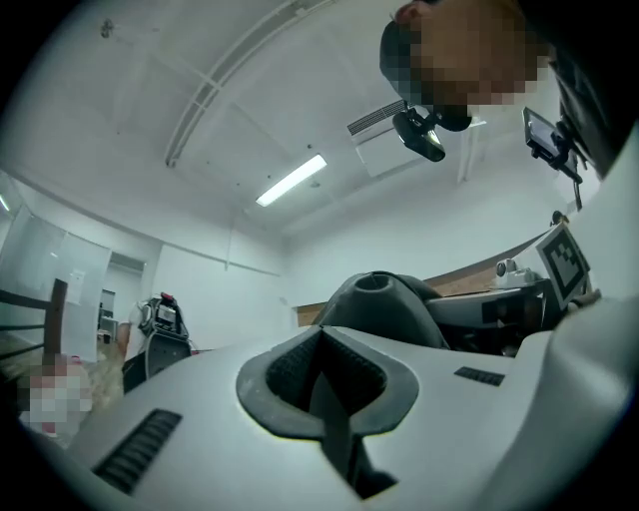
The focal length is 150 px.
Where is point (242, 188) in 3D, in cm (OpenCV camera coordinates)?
(-144.9, -124.1, 253.4)

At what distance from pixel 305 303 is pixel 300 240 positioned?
4.940 feet

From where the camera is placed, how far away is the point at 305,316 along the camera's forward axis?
10.279ft

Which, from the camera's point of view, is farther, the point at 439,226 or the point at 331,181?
the point at 331,181

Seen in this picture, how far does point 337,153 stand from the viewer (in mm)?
2085

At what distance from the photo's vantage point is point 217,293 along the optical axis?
6.889ft

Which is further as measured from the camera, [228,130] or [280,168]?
[280,168]

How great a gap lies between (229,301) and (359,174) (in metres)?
3.134

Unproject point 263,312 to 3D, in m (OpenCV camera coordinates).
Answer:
(-1.083, 1.147, 2.711)

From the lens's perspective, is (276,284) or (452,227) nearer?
(452,227)

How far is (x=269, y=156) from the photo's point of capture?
2061 mm

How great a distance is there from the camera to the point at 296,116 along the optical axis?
1.554m

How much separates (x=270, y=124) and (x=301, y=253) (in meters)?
2.574

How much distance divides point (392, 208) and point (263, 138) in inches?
95.88

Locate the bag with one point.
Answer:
[385,303]

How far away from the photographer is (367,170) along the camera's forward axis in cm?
177.1

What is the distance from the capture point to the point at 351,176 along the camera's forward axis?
246.7 centimetres

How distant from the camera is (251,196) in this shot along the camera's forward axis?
2.731 m
